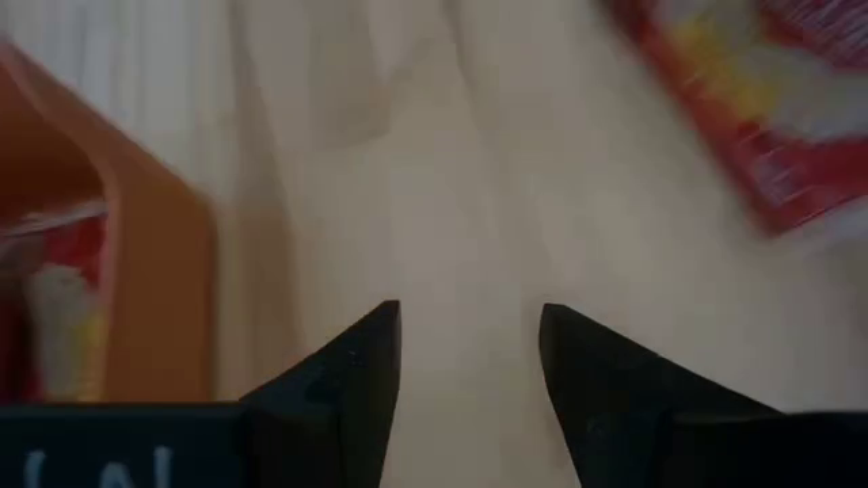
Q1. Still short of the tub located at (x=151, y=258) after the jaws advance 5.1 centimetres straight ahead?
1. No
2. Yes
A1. 2.

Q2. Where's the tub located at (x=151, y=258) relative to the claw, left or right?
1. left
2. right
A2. 1.

